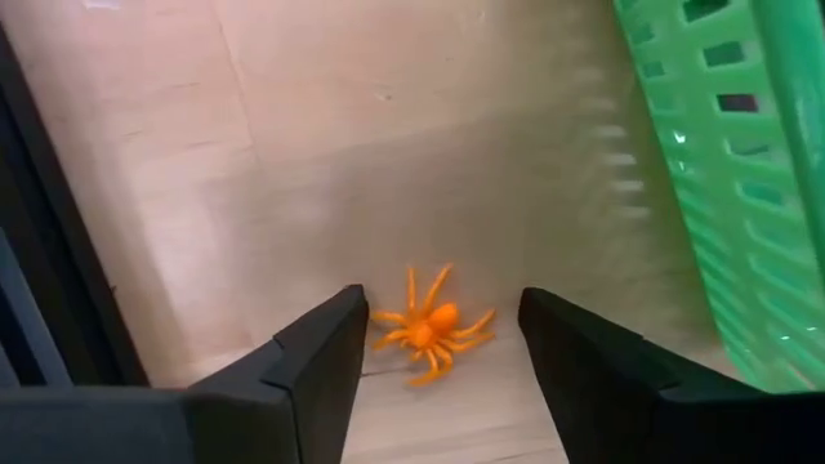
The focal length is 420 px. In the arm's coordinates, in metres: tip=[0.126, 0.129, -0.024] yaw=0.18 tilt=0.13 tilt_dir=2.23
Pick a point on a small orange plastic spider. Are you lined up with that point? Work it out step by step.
Small orange plastic spider: at (429, 328)
Spot straight below the gripper: (453, 308)
Offset right in the picture ≈ -0.005 m
Offset up in the picture ≈ -0.002 m
Picture right, in the arm's axes = (cos(yaw), sin(yaw)) = (cos(0.18), sin(0.18)) = (0.984, 0.179)
Picture up, in the arm's axes = (-sin(yaw), cos(yaw)) = (-0.179, 0.984)
Move = offset right * picture right + offset up * picture up = -0.005 * (0.984, 0.179) + (-0.002) * (-0.179, 0.984) = (-0.005, -0.003) m
Target = tip + move = (0.126, 0.129) + (-0.005, -0.003) = (0.121, 0.126) m
Length of the move = sqrt((-0.005)^2 + (-0.003)^2) = 0.006 m
Lined up (within 0.02 m)? 0.006 < 0.02, so yes
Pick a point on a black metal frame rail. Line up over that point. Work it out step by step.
Black metal frame rail: at (58, 245)
Spot straight below the gripper: (453, 308)
Offset right in the picture ≈ -0.093 m
Offset up in the picture ≈ 0.019 m
Picture right, in the arm's axes = (cos(yaw), sin(yaw)) = (cos(0.18), sin(0.18)) = (0.984, 0.179)
Picture up, in the arm's axes = (-sin(yaw), cos(yaw)) = (-0.179, 0.984)
Move = offset right * picture right + offset up * picture up = -0.093 * (0.984, 0.179) + 0.019 * (-0.179, 0.984) = (-0.095, 0.002) m
Target = tip + move = (0.126, 0.129) + (-0.095, 0.002) = (0.031, 0.131) m
Length of the move = sqrt((-0.095)^2 + 0.002^2) = 0.095 m
Lined up to begin with (within 0.02 m)? 0.095 >= 0.02, so no
